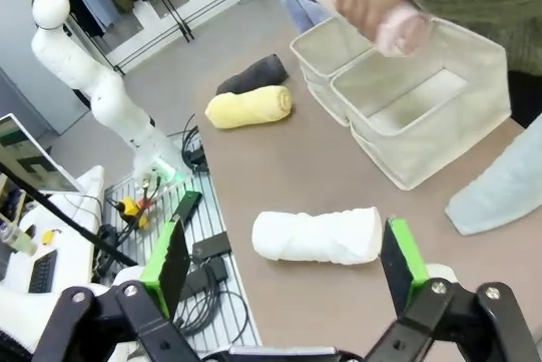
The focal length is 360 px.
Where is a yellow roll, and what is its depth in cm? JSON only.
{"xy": [263, 105], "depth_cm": 87.6}
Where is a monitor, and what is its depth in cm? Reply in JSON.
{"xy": [6, 138], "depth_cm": 94.3}
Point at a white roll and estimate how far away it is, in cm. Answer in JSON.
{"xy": [342, 237], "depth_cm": 52.0}
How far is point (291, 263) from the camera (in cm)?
61.7
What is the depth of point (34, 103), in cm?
392.5
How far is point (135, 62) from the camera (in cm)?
428.6
